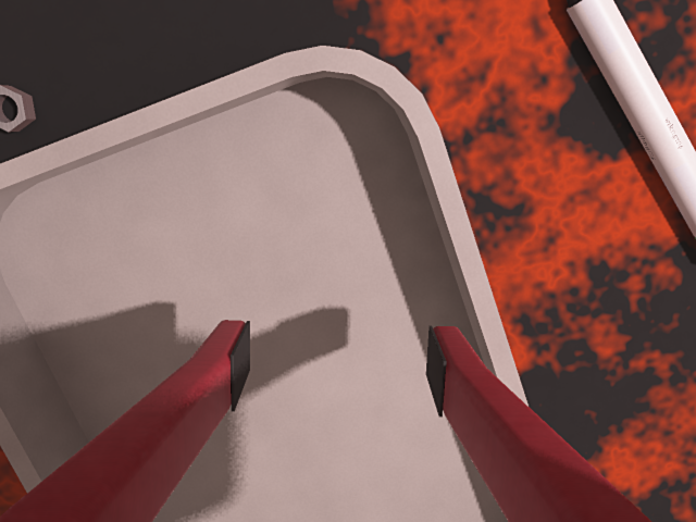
How far off is the nut seen at (x=22, y=106) from the spot at (x=613, y=444)?
=> The straight-line distance between the spot at (x=613, y=444) and the nut seen at (x=22, y=106) is 244 millimeters.
Do you think the spot at (x=390, y=461) or the nut seen at (x=22, y=106) is closer to the camera?
=> For the spot at (x=390, y=461) versus the nut seen at (x=22, y=106), closer to the camera is the nut seen at (x=22, y=106).
Where along the depth axis is the tray seen at (x=271, y=250), counting from the camera?
=> Along the camera's viewing axis, the tray seen at (x=271, y=250) is 210 millimeters out.
